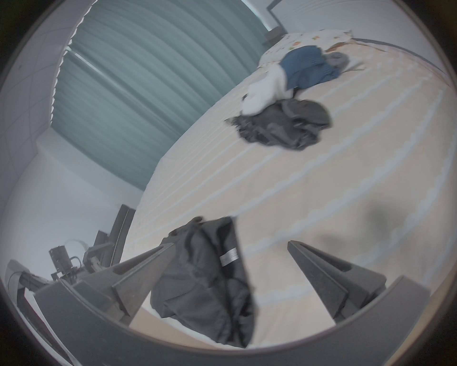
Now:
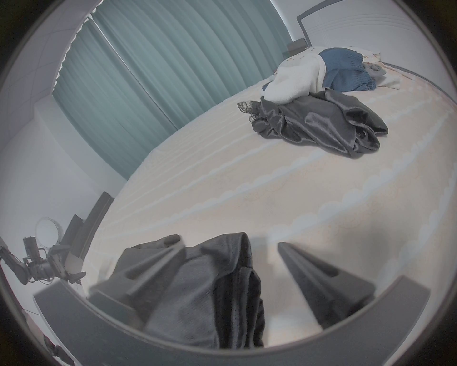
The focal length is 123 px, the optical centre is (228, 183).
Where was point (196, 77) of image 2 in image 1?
[186, 84]
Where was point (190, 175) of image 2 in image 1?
[201, 177]
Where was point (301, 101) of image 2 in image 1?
[266, 113]
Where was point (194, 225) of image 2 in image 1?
[210, 207]
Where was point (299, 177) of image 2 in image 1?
[265, 168]
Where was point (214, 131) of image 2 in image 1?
[213, 137]
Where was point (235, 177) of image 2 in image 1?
[230, 174]
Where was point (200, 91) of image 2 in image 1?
[193, 96]
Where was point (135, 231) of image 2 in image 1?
[168, 225]
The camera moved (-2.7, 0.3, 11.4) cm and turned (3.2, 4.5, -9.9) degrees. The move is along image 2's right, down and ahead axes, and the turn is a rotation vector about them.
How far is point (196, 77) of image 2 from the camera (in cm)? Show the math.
Match in image 1: (186, 84)
Lens distortion: too large to triangulate
Estimated depth ≈ 106.2 cm
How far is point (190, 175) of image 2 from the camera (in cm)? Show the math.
Match in image 1: (201, 177)
Lens distortion: small
Without the rotation = (201, 177) rotated by (-3.2, -4.5, 9.9) degrees = (192, 178)
Disparity in y = 178 - 175 = 3 px, too small to triangulate
Estimated depth ≈ 29.3 cm
